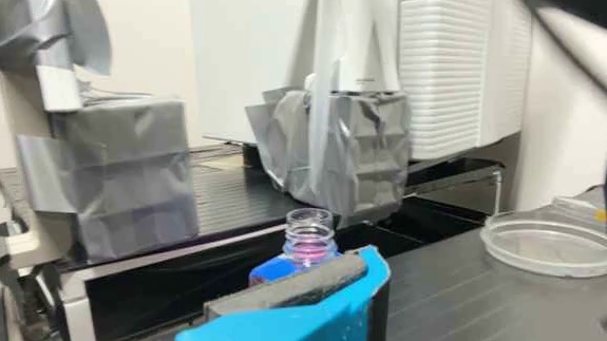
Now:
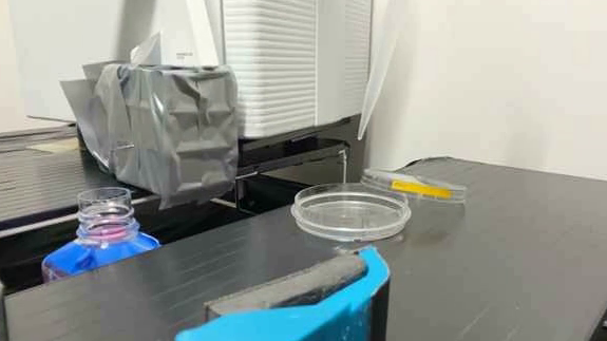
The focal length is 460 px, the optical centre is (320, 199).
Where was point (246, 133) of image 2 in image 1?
[414, 155]
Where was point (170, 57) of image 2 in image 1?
[348, 83]
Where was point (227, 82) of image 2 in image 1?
[403, 106]
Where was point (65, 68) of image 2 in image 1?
[239, 92]
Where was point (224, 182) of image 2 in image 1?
[392, 203]
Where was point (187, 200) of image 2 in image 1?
[361, 220]
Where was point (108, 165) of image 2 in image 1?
[282, 183]
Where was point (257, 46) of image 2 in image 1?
[430, 70]
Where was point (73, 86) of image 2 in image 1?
[255, 110]
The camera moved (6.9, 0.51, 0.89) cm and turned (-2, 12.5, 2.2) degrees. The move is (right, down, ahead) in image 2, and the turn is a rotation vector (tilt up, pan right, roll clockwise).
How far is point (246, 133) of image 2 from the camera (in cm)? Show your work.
Match in image 1: (414, 155)
Lens distortion: small
Corrected for the turn = (414, 155) rotated by (2, -12.5, -2.2) degrees = (311, 138)
Parallax in x = 311 - 246 = 65 px
Pixels from centre = 311 - 320 = -9 px
Depth = (focal length × move right - pixels from centre × move ahead) / parallax = (460 × 6.9 - (-9) × 0.89) / 65 = (3174 - (-8.01)) / 65 = 3182.01 / 65 = 49.0 cm
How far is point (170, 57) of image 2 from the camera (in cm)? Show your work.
Match in image 1: (348, 83)
Lens distortion: small
Corrected for the turn = (348, 83) rotated by (2, -12.5, -2.2) degrees = (242, 65)
Parallax in x = 242 - 170 = 72 px
Pixels from centre = 242 - 320 = -78 px
Depth = (focal length × move right - pixels from centre × move ahead) / parallax = (460 × 6.9 - (-78) × 0.89) / 72 = (3174 - (-69.42)) / 72 = 3243.42 / 72 = 45.0 cm
